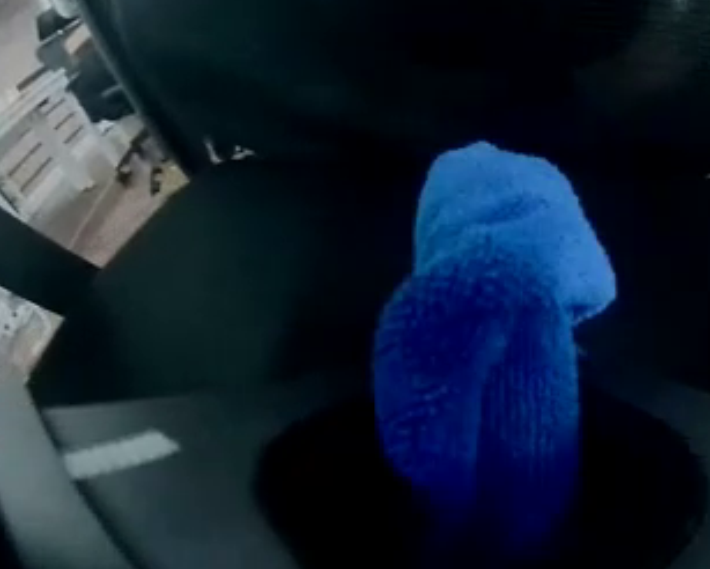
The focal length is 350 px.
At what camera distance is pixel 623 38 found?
8.6 centimetres

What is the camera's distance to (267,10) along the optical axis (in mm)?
161

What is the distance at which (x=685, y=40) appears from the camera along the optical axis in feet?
0.232

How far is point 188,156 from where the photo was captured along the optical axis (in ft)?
1.673

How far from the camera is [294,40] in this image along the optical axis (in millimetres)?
172

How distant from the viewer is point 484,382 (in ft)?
0.227

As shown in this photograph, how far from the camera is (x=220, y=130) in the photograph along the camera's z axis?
0.301 meters
